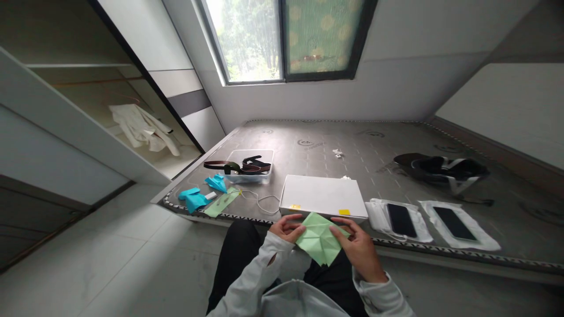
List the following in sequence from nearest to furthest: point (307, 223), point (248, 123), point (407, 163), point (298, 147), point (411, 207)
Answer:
point (307, 223)
point (411, 207)
point (407, 163)
point (298, 147)
point (248, 123)

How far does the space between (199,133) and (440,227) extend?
199.8 cm

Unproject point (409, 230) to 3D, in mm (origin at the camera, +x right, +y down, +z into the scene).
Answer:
(589, 454, 610)

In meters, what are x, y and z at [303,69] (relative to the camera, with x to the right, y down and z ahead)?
(0.250, -1.104, 1.346)

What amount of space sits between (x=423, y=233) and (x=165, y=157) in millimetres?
2304

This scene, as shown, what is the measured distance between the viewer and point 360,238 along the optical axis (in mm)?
296

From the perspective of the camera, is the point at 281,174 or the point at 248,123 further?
the point at 248,123

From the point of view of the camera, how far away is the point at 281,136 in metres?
1.370

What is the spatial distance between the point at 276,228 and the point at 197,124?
5.255ft

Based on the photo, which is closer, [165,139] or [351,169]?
[351,169]

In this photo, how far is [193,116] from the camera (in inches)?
56.70

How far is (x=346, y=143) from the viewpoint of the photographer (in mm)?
1164

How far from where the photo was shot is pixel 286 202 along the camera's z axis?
0.603m

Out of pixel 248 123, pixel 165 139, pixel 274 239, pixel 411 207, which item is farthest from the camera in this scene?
pixel 248 123

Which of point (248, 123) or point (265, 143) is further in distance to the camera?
point (248, 123)

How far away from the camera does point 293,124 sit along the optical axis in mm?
1577

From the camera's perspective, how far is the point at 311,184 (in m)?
0.661

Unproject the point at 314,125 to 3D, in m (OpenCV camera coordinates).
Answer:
(0.401, -0.418, 1.513)

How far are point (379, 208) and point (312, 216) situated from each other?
0.480m

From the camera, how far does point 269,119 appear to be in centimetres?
176.5

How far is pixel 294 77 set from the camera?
1409mm

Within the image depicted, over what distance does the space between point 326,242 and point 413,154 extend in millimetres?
890

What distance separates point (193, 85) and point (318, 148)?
4.927 feet
